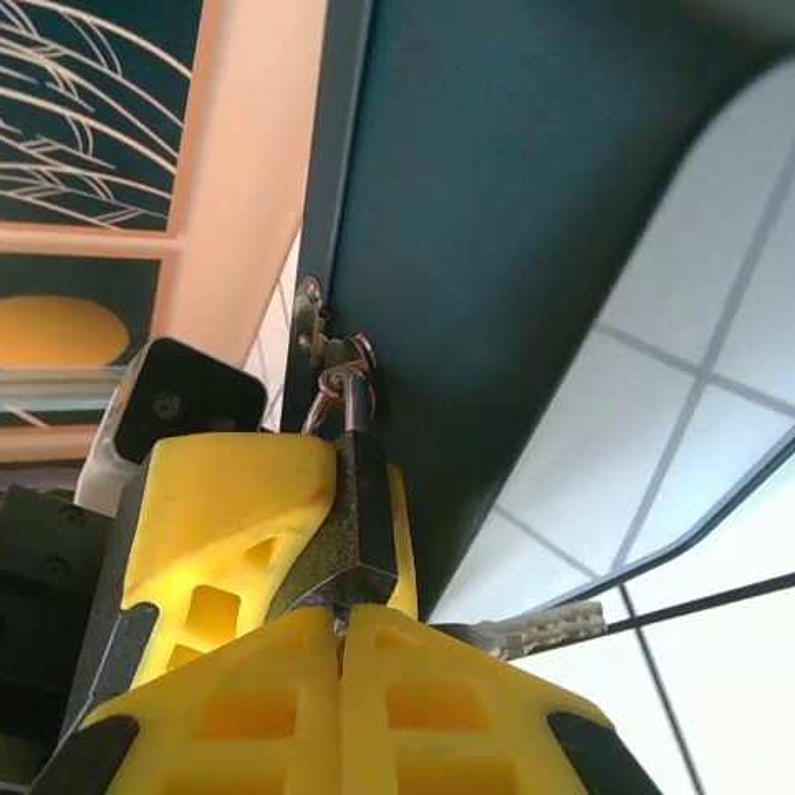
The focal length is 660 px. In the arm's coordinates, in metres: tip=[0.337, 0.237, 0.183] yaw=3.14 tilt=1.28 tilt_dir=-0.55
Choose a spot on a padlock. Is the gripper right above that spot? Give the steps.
Padlock: at (356, 505)
Where the gripper would land: right of the image
Gap right in the image ≈ -0.005 m
Gap up in the image ≈ 0.020 m
Image right, in the arm's axes = (cos(yaw), sin(yaw)) = (cos(3.14), sin(3.14)) = (-1.000, 0.002)
Image up, in the arm's axes = (-sin(yaw), cos(yaw)) = (-0.002, -1.000)
Move = gap right * image right + gap up * image up = -0.005 * (-1.000, 0.002) + 0.020 * (-0.002, -1.000) = (0.005, -0.020) m
Target = tip + move = (0.337, 0.237) + (0.005, -0.020) = (0.342, 0.217) m
Length of the move = sqrt(0.005^2 + (-0.020)^2) = 0.021 m
Lined up (within 0.02 m)? 0.021 >= 0.02, so no
